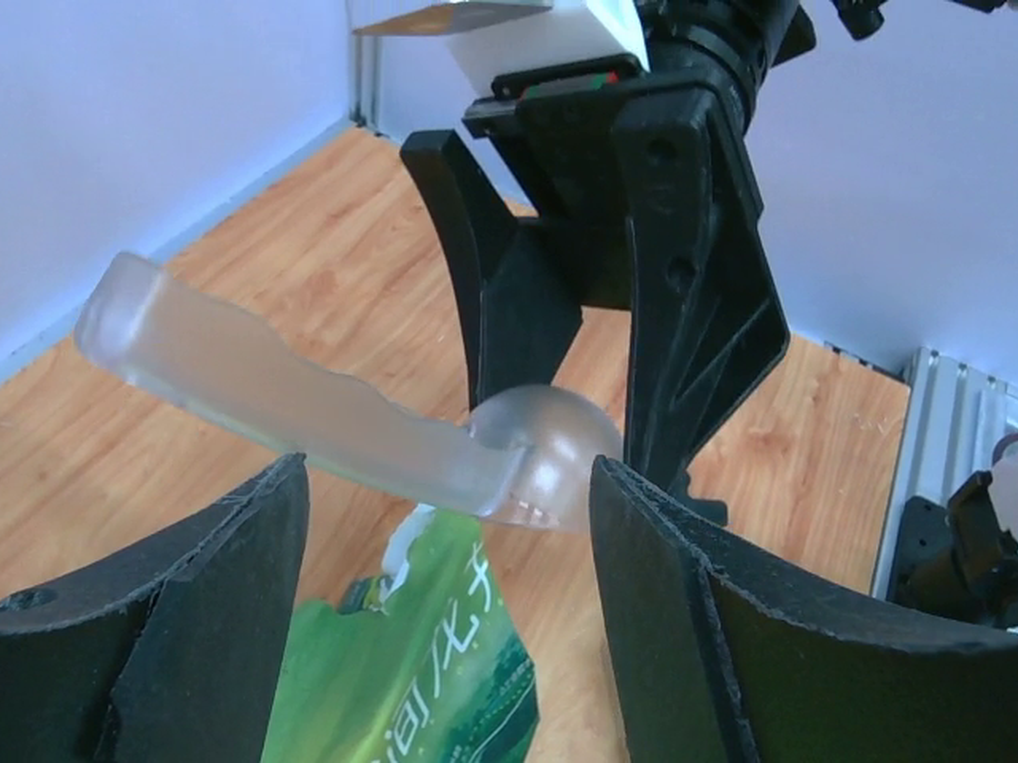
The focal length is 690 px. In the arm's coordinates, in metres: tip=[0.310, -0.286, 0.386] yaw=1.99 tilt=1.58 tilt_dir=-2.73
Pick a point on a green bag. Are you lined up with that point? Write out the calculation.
Green bag: pixel (404, 687)
Spot straight below the gripper: (413, 706)
Gap right in the picture ≈ -0.004 m
Gap up in the picture ≈ 0.004 m
Picture right, in the arm's axes = (cos(yaw), sin(yaw)) = (cos(1.99), sin(1.99)) = (-0.407, 0.913)
Picture up, in the arm's axes = (-sin(yaw), cos(yaw)) = (-0.913, -0.407)
Move = gap right · picture right + gap up · picture up = -0.004 · (-0.407, 0.913) + 0.004 · (-0.913, -0.407) = (-0.002, -0.005) m
Goal = tip + move = (0.310, -0.286) + (-0.002, -0.005) = (0.308, -0.291) m
Length of the move = √((-0.002)² + (-0.005)²) = 0.005 m
Lined up (within 0.02 m)? 0.005 < 0.02, so yes
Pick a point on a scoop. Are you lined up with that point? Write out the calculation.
Scoop: pixel (190, 348)
Spot straight below the gripper: (413, 706)
Gap right in the picture ≈ -0.050 m
Gap up in the picture ≈ 0.006 m
Picture right, in the arm's axes = (cos(yaw), sin(yaw)) = (cos(1.99), sin(1.99)) = (-0.407, 0.913)
Picture up, in the arm's axes = (-sin(yaw), cos(yaw)) = (-0.913, -0.407)
Move = gap right · picture right + gap up · picture up = -0.050 · (-0.407, 0.913) + 0.006 · (-0.913, -0.407) = (0.015, -0.048) m
Goal = tip + move = (0.310, -0.286) + (0.015, -0.048) = (0.325, -0.334) m
Length of the move = √(0.015² + (-0.048)²) = 0.050 m
Lined up (within 0.02 m)? 0.050 ≥ 0.02, so no
